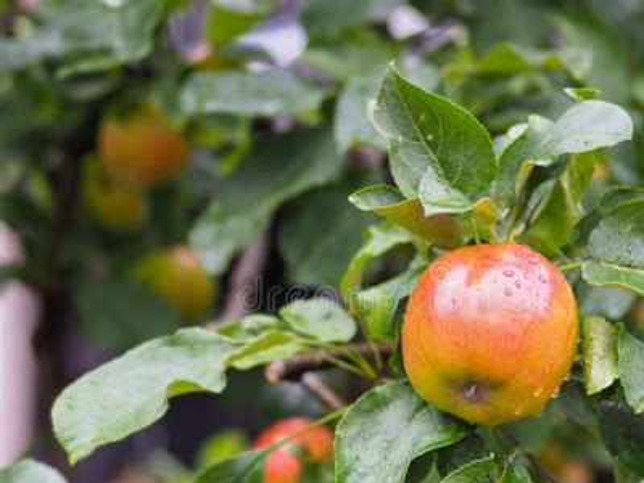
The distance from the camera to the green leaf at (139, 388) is 66.8 centimeters.
